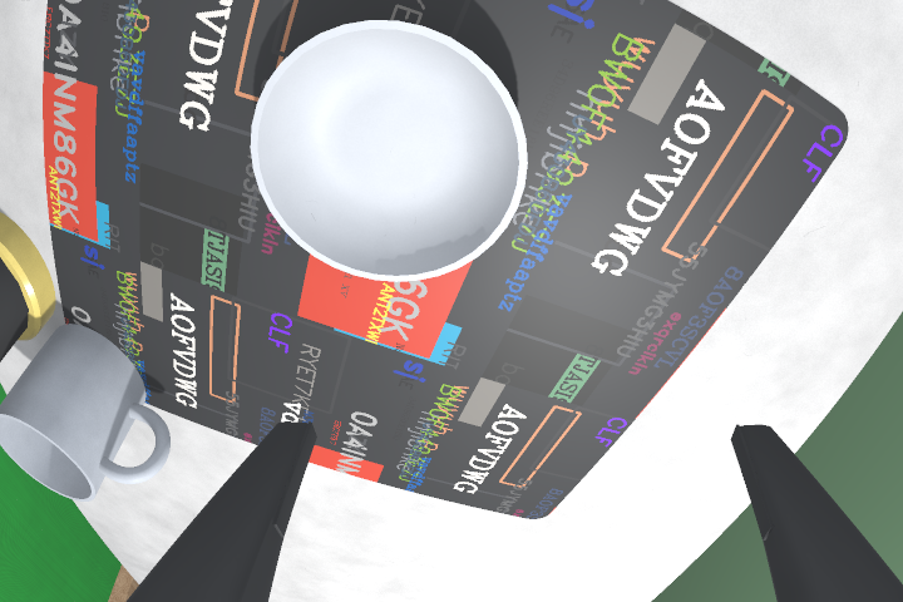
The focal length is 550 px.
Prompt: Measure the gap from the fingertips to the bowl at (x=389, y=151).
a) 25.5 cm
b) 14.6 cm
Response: b

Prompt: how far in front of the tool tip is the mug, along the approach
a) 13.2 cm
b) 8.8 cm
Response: b

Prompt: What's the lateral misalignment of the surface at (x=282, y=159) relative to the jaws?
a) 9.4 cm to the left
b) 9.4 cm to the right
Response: a

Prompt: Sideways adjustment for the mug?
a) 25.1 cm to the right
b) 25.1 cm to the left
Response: b

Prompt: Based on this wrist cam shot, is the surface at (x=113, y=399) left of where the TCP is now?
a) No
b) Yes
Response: b

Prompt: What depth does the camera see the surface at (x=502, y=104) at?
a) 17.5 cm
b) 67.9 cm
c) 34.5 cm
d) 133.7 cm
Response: a

